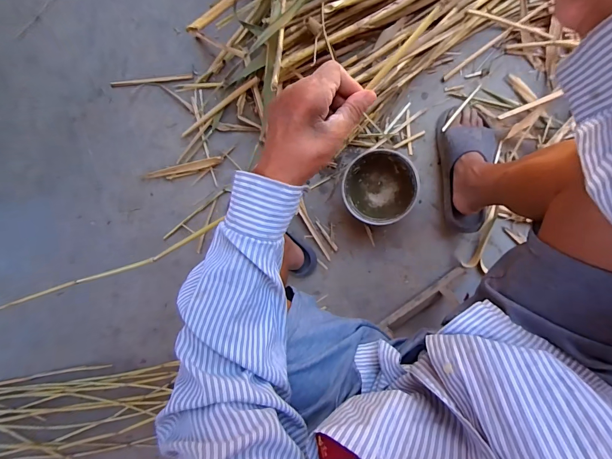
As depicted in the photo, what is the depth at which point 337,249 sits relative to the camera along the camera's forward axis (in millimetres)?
854

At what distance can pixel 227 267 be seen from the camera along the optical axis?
326mm

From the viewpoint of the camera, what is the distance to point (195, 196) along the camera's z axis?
0.92m

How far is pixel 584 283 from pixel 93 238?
110.0 cm

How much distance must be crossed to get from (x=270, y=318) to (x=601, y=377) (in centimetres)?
35.8

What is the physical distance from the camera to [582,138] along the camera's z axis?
29.5cm

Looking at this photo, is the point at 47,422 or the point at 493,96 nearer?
the point at 493,96

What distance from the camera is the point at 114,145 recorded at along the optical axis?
3.058 ft

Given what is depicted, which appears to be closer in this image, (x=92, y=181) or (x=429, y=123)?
(x=429, y=123)

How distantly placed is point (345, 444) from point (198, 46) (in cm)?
90.1

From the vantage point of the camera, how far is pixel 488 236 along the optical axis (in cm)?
76.3

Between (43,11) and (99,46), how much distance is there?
0.651 feet

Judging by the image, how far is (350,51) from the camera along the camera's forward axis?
0.79 metres

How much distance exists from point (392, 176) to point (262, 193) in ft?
1.75

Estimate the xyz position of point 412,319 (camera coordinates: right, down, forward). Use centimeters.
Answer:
(25.3, 21.3, 80.8)

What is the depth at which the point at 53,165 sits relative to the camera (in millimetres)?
958

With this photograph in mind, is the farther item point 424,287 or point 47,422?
point 47,422

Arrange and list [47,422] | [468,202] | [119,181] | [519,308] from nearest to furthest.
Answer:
1. [519,308]
2. [468,202]
3. [119,181]
4. [47,422]

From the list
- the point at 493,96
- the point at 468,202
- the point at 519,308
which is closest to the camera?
the point at 519,308

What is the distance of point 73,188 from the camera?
966 mm

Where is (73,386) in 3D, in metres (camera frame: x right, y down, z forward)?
(-0.692, 0.466, 1.013)

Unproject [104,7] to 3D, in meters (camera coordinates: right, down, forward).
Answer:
(-0.528, -0.584, 0.894)

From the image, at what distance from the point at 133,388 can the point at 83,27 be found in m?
1.03
